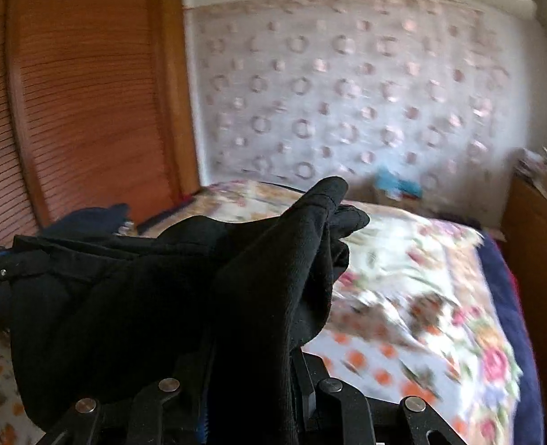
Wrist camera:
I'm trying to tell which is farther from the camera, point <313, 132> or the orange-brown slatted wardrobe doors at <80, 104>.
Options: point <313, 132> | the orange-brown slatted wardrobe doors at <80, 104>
point <313, 132>
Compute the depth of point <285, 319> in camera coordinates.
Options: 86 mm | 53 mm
86 mm
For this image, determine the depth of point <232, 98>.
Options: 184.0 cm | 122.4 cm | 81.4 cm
184.0 cm
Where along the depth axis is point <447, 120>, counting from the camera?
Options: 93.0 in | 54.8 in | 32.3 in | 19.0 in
54.8 in
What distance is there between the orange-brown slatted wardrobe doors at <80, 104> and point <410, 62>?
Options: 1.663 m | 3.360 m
1.663 m
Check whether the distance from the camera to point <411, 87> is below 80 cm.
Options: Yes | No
No
